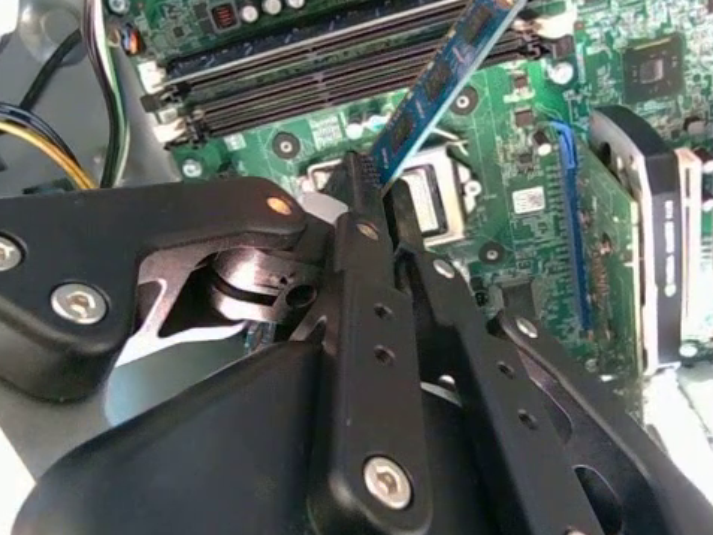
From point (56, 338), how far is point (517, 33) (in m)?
0.199

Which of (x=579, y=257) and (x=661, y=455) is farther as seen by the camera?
(x=579, y=257)

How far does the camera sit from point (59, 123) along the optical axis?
257 millimetres

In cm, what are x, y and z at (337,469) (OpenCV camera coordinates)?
(-0.2, 2.2, 6.6)

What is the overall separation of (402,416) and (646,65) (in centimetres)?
20.6

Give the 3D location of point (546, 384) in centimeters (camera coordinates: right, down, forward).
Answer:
(3.5, 2.2, 11.4)

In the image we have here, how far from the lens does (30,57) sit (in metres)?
0.239

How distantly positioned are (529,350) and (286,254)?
5.1cm

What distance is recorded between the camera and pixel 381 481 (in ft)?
0.221

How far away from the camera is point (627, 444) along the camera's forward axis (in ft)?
0.335

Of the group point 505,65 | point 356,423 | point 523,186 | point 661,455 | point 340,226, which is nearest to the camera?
point 356,423

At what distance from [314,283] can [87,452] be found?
0.206 feet

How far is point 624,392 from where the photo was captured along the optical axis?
0.246m

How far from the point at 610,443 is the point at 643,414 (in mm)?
148

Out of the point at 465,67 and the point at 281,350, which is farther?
the point at 465,67

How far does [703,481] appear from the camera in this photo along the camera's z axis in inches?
10.23

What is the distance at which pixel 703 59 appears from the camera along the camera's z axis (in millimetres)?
225

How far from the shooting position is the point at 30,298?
0.069 metres

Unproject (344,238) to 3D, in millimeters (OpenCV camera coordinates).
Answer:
(-3, -6, 119)

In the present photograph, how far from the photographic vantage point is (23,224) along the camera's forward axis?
0.252 feet

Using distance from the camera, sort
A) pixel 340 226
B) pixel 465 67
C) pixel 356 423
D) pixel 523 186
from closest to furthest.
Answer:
pixel 356 423
pixel 340 226
pixel 465 67
pixel 523 186

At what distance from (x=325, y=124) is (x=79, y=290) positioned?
183 mm
